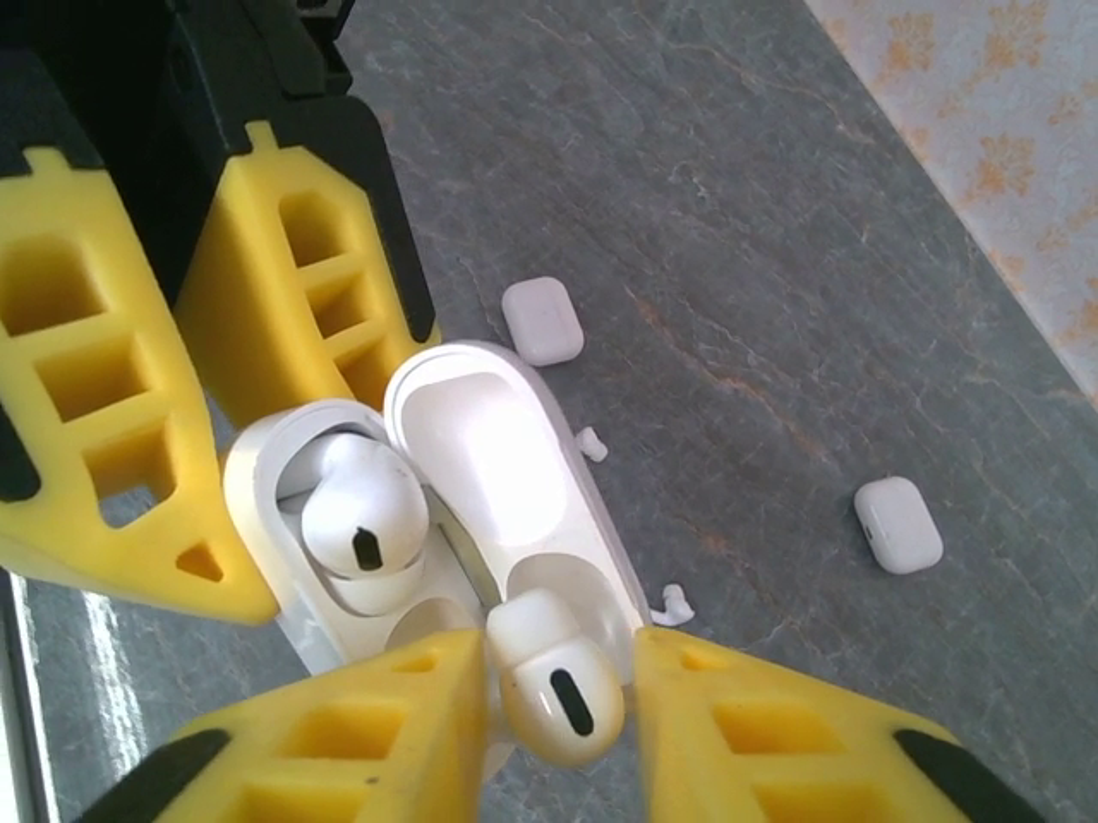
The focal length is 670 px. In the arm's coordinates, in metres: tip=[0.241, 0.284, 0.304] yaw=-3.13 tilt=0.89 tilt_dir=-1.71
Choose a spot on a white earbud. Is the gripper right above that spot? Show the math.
White earbud: pixel (558, 681)
Spot straight below the gripper: (558, 658)
Gap right in the picture ≈ -0.001 m
Gap up in the picture ≈ -0.004 m
Picture right, in the arm's axes = (cos(yaw), sin(yaw)) = (cos(-3.13), sin(-3.13)) = (-1.000, -0.012)
Picture up, in the arm's axes = (-sin(yaw), cos(yaw)) = (0.012, -1.000)
Move = gap right * picture right + gap up * picture up = -0.001 * (-1.000, -0.012) + (-0.004) * (0.012, -1.000) = (0.001, 0.004) m
Target = tip + move = (0.241, 0.284) + (0.001, 0.004) = (0.242, 0.288) m
Distance to move = sqrt(0.001^2 + 0.004^2) = 0.004 m
Lined up (within 0.02 m)? 0.004 < 0.02, so yes
